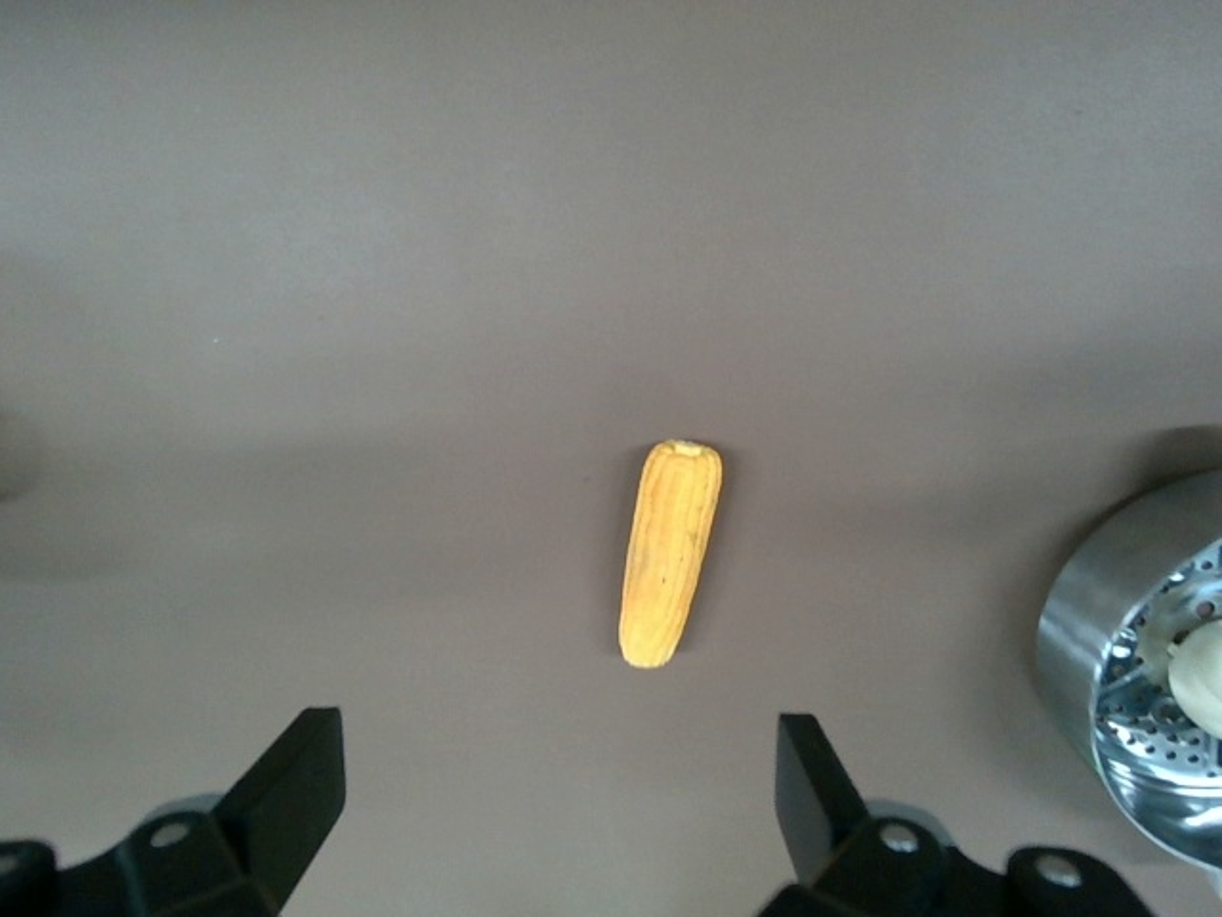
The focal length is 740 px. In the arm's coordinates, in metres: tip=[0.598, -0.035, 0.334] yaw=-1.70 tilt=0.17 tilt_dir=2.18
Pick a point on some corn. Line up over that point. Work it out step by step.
Corn: pixel (680, 476)
Going straight down, the gripper lands at: (660, 433)
Offset right in the picture ~ 0.015 m
Offset up in the picture ~ -0.018 m
Picture right, in the arm's axes = (cos(yaw), sin(yaw)) = (cos(-1.70), sin(-1.70)) = (-0.129, -0.992)
Picture up, in the arm's axes = (-sin(yaw), cos(yaw)) = (0.992, -0.129)
Move = offset right * picture right + offset up * picture up = 0.015 * (-0.129, -0.992) + (-0.018) * (0.992, -0.129) = (-0.020, -0.013) m
New position = tip + move = (0.598, -0.035) + (-0.020, -0.013) = (0.578, -0.048) m
Length of the move = sqrt((-0.020)**2 + (-0.013)**2) = 0.024 m
Lined up already (within 0.02 m)? 0.024 >= 0.02, so no
